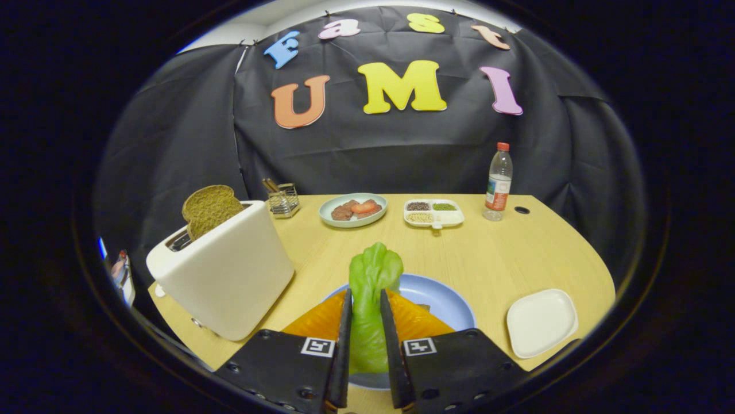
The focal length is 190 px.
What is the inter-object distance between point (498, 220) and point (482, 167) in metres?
0.391

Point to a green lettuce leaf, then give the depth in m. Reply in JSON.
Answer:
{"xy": [370, 288], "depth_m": 0.141}

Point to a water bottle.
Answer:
(498,182)

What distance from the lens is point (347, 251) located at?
1.286 ft

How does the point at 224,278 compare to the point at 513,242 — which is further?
the point at 513,242

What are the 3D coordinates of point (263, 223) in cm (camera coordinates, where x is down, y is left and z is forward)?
(2.2, 16.0, 23.6)

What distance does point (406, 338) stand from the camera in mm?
72

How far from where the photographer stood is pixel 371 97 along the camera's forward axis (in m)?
0.660

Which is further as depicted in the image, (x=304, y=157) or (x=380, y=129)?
(x=304, y=157)

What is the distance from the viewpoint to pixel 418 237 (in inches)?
16.30

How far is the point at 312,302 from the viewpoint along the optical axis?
253 mm

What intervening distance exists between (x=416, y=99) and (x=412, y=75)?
0.146m

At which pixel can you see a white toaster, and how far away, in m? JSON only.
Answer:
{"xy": [227, 275], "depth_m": 0.156}

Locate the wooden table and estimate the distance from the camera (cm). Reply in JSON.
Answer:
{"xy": [494, 253], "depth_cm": 31.7}

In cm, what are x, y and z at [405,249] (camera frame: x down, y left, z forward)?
(9.4, -6.9, 37.9)

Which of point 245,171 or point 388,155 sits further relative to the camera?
point 245,171

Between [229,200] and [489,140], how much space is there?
2.965 feet

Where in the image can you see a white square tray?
[541,322]

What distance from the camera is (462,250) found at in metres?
0.345

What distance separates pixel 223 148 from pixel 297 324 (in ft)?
3.561

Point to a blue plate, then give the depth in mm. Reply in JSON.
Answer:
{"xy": [448, 302], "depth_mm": 210}

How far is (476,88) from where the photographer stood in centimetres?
53.4

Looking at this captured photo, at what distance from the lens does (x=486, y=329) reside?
0.527ft
